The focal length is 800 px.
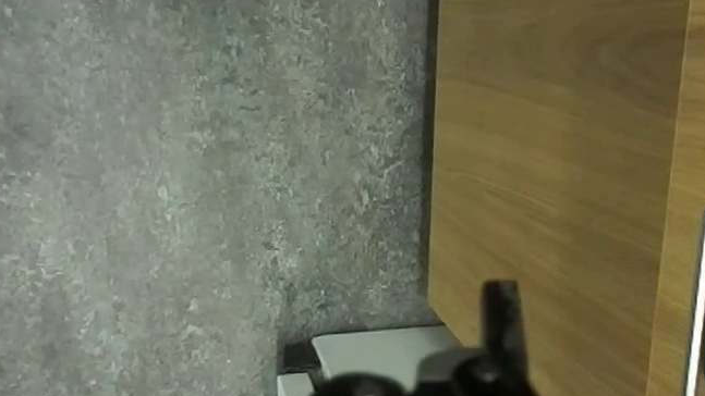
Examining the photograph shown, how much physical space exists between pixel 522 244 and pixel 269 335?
50.7cm

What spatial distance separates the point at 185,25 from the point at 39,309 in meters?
0.401

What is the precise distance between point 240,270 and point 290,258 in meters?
0.068

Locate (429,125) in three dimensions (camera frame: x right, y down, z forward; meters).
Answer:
(0.109, -0.101, 1.110)

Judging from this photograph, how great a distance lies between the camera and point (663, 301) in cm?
40.9

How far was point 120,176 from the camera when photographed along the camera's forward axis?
104.9 centimetres

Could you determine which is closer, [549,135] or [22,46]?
[549,135]

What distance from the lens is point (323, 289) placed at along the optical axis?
1.130 m

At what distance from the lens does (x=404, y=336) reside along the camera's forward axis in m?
1.119

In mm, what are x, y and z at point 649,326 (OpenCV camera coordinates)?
(196, 85, 506)

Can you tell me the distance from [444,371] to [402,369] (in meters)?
0.899

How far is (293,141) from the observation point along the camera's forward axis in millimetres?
1080

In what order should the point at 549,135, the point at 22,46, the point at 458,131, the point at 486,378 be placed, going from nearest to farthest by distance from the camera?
the point at 486,378 → the point at 549,135 → the point at 458,131 → the point at 22,46

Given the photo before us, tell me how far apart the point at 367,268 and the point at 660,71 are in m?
0.698

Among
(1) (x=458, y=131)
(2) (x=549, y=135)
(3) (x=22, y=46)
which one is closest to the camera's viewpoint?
(2) (x=549, y=135)

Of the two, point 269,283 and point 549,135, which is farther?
point 269,283

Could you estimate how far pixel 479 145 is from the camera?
83.6cm

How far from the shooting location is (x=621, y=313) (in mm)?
541

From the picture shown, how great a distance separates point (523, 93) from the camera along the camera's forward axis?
0.710m

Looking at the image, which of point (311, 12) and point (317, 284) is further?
point (317, 284)

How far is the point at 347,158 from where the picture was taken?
109.8 cm

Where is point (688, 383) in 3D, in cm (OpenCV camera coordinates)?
(15.3, 8.5, 34.6)

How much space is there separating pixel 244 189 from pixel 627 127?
642 mm
